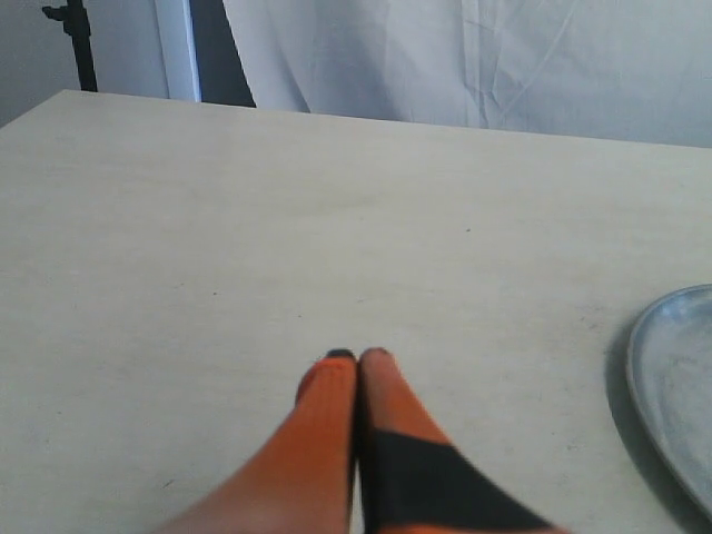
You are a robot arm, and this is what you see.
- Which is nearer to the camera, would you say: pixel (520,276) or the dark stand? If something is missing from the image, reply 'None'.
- pixel (520,276)
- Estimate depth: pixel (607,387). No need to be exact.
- about 331 mm
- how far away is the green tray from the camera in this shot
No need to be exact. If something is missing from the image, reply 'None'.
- None
